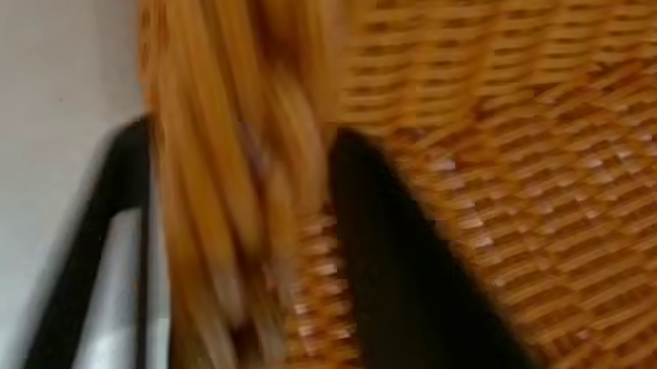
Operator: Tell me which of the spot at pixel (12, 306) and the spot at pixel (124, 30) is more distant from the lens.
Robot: The spot at pixel (12, 306)
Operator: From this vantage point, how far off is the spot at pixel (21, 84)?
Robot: 15.2 cm
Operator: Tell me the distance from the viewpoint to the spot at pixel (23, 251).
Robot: 18.1 cm
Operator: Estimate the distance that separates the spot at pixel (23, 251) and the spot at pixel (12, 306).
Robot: 1.9 cm
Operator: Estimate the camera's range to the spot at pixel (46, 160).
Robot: 16.8 cm
